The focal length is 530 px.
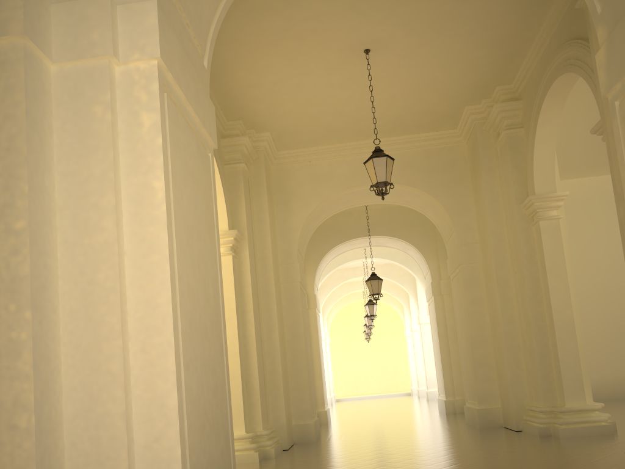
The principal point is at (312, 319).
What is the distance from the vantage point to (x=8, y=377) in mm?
3090

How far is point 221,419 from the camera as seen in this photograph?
14.4 ft

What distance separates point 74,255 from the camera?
3.46 m

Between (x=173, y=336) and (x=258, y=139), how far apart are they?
881 cm

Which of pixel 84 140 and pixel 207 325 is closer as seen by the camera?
pixel 84 140

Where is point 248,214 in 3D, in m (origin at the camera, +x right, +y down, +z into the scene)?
(-1.29, -2.13, 10.83)

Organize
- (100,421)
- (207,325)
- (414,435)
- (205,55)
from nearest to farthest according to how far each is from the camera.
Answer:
(100,421), (207,325), (205,55), (414,435)

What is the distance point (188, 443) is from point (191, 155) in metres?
2.27

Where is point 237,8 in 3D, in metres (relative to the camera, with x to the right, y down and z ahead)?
(-1.06, -4.38, 7.52)

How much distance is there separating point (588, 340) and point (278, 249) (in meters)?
9.82

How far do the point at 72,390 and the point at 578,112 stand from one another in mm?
12376

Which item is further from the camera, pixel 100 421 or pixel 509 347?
pixel 509 347

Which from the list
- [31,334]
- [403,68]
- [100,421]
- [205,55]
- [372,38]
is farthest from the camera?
[403,68]

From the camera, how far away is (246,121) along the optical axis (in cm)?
1074

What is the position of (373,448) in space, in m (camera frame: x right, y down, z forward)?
(1.12, 2.35, 9.78)

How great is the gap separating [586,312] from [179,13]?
14852mm

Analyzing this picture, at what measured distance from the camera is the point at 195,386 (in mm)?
3789

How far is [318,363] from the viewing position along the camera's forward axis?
16.3m

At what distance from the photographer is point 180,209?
3.85m

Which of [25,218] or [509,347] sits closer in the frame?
[25,218]

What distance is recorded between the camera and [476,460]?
7561 millimetres

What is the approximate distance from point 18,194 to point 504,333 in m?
9.28

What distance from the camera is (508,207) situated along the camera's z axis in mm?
10566
